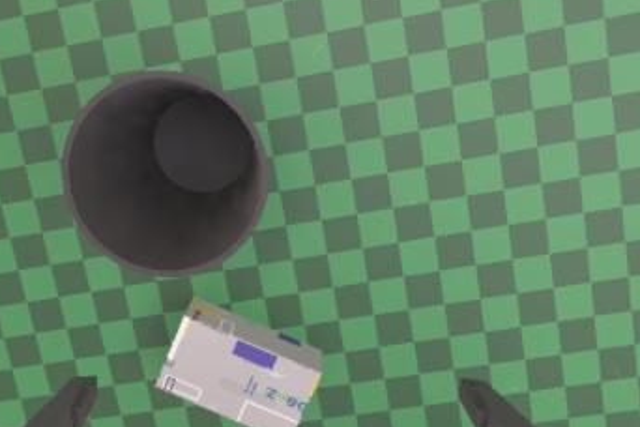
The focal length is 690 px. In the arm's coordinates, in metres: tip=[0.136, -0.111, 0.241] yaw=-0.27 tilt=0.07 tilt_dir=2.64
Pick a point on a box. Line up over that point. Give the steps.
Box: pixel (242, 369)
Going straight down, the gripper lands at: (295, 190)
Offset right in the image ≈ -0.028 m
Offset up in the image ≈ -0.095 m
Image right, in the arm's axes = (cos(yaw), sin(yaw)) = (cos(-0.27), sin(-0.27)) = (0.964, -0.267)
Image up, in the arm's axes = (-sin(yaw), cos(yaw)) = (0.267, 0.964)
Move = offset right · image right + offset up · image up = -0.028 · (0.964, -0.267) + (-0.095) · (0.267, 0.964) = (-0.052, -0.084) m
New position = tip + move = (0.136, -0.111) + (-0.052, -0.084) = (0.084, -0.195) m
Distance to move = √((-0.052)² + (-0.084)²) = 0.099 m
Lined up already (within 0.02 m)? 0.099 ≥ 0.02, so no
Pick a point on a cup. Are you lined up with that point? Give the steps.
Cup: pixel (165, 173)
Going straight down, the gripper lands at: (295, 190)
Offset right in the image ≈ -0.073 m
Offset up in the image ≈ 0.010 m
Image right, in the arm's axes = (cos(yaw), sin(yaw)) = (cos(-0.27), sin(-0.27)) = (0.964, -0.267)
Image up, in the arm's axes = (-sin(yaw), cos(yaw)) = (0.267, 0.964)
Move = offset right · image right + offset up · image up = -0.073 · (0.964, -0.267) + 0.010 · (0.267, 0.964) = (-0.068, 0.029) m
New position = tip + move = (0.136, -0.111) + (-0.068, 0.029) = (0.068, -0.082) m
Distance to move = √((-0.068)² + 0.029²) = 0.074 m
Lined up (within 0.02 m)? 0.074 ≥ 0.02, so no
